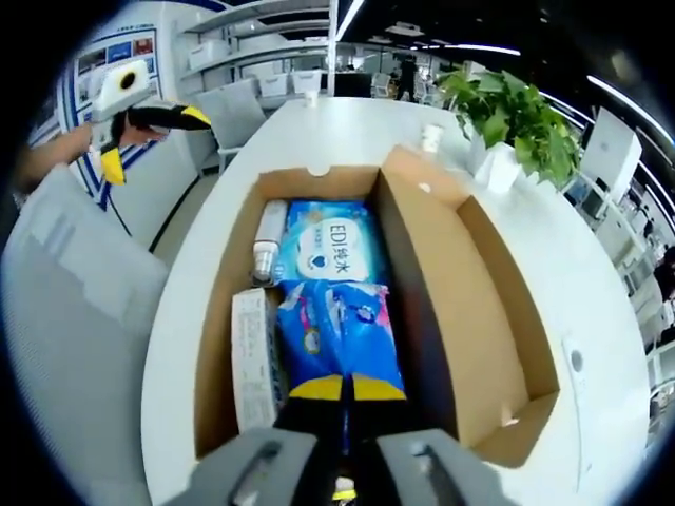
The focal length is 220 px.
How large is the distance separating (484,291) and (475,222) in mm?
118

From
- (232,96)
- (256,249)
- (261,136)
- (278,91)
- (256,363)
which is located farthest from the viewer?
(278,91)

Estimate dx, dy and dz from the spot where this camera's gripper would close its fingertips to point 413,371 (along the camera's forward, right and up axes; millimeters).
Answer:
(22, 39, -20)

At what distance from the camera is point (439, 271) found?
0.17 meters

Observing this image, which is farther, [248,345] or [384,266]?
[384,266]

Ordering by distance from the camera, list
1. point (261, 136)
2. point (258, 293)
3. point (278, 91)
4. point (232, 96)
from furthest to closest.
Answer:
point (278, 91) → point (232, 96) → point (261, 136) → point (258, 293)

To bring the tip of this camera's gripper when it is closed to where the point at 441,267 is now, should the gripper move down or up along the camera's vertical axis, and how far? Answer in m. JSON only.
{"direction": "up", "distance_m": 0.059}

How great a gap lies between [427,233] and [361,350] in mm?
130

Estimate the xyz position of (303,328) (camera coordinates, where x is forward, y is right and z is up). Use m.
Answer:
(0.137, -0.028, -0.036)

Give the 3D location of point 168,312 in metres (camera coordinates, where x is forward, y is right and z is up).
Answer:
(0.215, -0.229, -0.052)

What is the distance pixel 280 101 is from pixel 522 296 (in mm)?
2226

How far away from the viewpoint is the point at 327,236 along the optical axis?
0.810 ft

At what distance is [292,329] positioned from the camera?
13.9 centimetres

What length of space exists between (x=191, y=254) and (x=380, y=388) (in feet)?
1.04

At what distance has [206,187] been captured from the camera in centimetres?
179.3

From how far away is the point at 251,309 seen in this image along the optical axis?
0.15 meters

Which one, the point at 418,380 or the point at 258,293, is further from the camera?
the point at 258,293

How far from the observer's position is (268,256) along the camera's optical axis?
0.713ft

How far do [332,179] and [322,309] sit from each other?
0.613 ft

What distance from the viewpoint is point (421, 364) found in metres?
0.14

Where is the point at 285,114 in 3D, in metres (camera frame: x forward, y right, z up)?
(0.784, -0.275, 0.702)

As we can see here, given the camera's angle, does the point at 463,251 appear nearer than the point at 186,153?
Yes

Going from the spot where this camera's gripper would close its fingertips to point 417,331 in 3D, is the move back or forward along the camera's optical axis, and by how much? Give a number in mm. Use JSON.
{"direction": "forward", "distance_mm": 27}

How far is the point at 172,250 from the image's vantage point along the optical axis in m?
1.28

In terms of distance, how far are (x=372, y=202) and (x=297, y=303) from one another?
0.18 m

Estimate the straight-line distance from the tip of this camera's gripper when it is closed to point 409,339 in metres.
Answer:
0.05

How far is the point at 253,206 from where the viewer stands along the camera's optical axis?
232 mm
